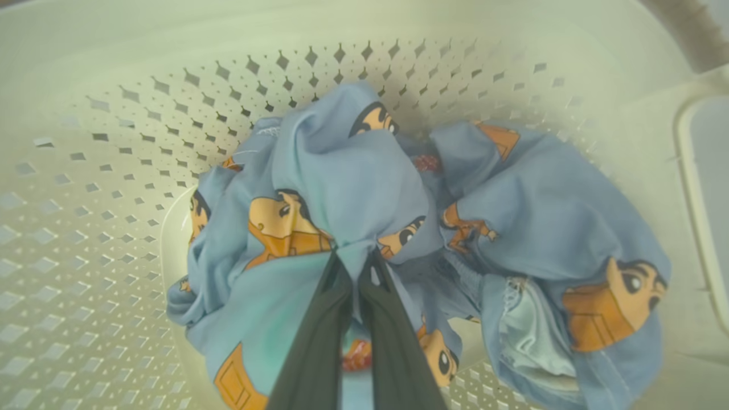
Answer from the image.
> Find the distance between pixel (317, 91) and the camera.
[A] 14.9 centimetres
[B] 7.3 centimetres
A
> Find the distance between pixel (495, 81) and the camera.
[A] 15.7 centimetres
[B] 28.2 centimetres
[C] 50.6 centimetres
A
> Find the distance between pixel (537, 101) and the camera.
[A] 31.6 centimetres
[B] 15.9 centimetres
B
